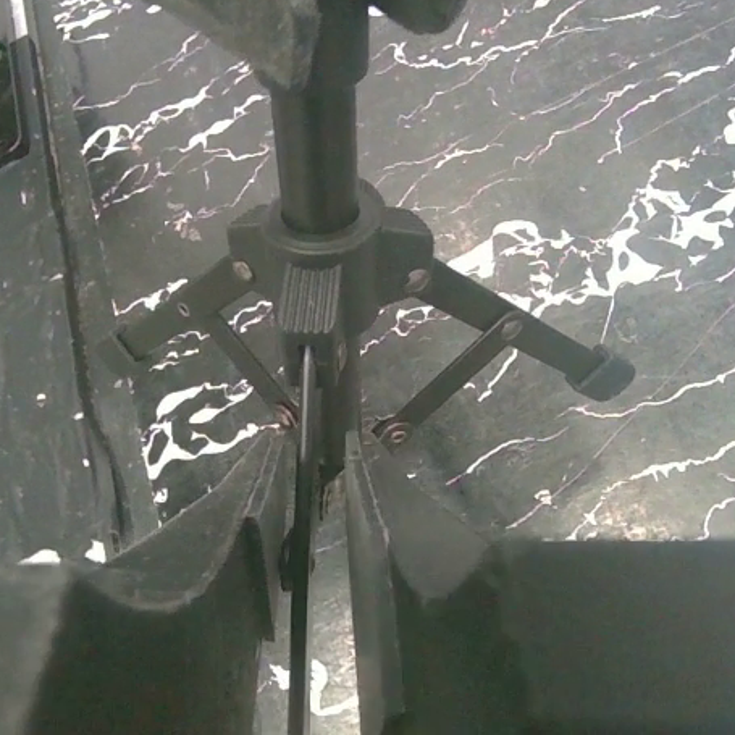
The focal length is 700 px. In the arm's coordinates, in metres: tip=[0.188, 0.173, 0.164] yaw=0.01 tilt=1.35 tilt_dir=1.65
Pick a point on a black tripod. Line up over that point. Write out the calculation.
Black tripod: pixel (330, 249)
Spot straight below the gripper: (424, 567)
Gap right in the picture ≈ 0.013 m (as if seen from straight overhead; perspective puts the point's pixel left of the landing spot)
Gap up in the picture ≈ 0.024 m
Picture right, in the arm's axes = (cos(yaw), sin(yaw)) = (cos(0.01), sin(0.01)) = (1.000, 0.010)
Picture up, in the arm's axes = (-sin(yaw), cos(yaw)) = (-0.010, 1.000)
Move = gap right * picture right + gap up * picture up = 0.013 * (1.000, 0.010) + 0.024 * (-0.010, 1.000) = (0.013, 0.024) m
Goal = tip + move = (0.188, 0.173) + (0.013, 0.024) = (0.201, 0.197) m
Distance to move = sqrt(0.013^2 + 0.024^2) = 0.027 m
Lined up before moving (within 0.02 m)? 0.027 >= 0.02, so no
